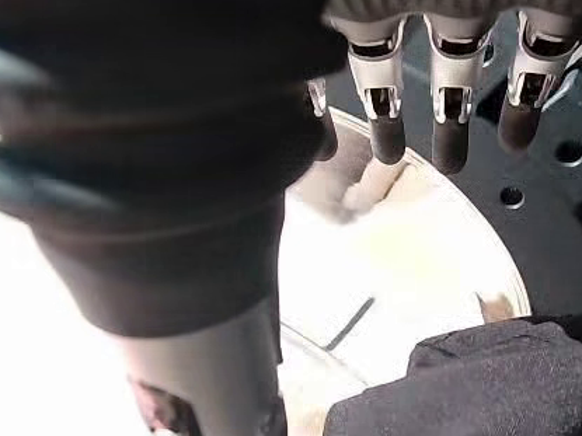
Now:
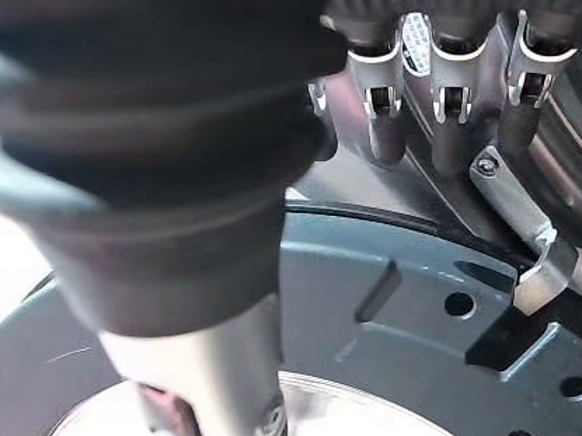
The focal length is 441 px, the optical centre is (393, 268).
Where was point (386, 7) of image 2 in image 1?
on the gripper
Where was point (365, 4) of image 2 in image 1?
on the gripper
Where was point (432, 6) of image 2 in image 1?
on the gripper
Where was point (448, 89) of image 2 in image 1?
on the gripper
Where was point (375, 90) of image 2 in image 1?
on the gripper
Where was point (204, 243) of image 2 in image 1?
on the gripper
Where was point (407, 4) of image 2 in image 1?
on the gripper
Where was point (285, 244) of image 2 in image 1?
out of view
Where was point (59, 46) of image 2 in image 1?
on the gripper
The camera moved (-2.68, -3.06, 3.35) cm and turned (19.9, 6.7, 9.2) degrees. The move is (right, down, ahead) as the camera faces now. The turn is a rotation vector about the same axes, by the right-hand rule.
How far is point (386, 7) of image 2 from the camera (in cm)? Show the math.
In image 1: it moves with the camera, so can't triangulate
Depth ≈ 7.1 cm
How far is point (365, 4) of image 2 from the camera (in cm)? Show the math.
In image 1: it moves with the camera, so can't triangulate
Depth ≈ 7.0 cm
